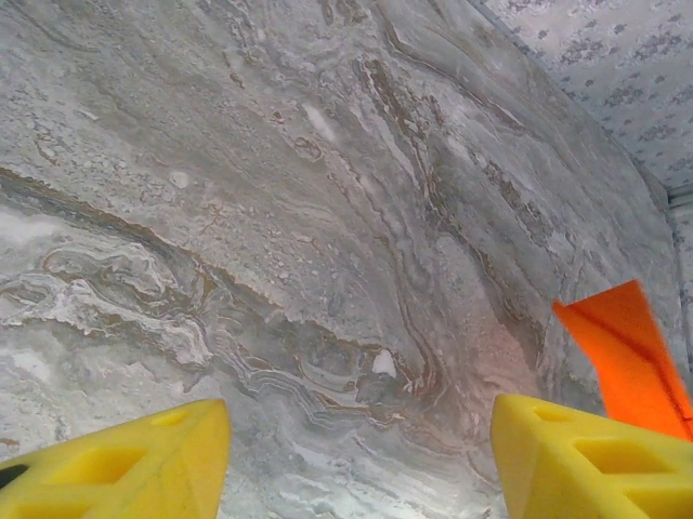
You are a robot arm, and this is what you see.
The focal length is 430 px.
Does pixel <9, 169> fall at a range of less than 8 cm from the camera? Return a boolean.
false

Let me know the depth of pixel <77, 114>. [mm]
216 mm

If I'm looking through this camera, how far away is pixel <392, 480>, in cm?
28.4 cm

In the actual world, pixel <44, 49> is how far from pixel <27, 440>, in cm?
18.9 cm

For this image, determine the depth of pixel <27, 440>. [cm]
18.0 cm

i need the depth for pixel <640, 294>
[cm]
31.9 cm

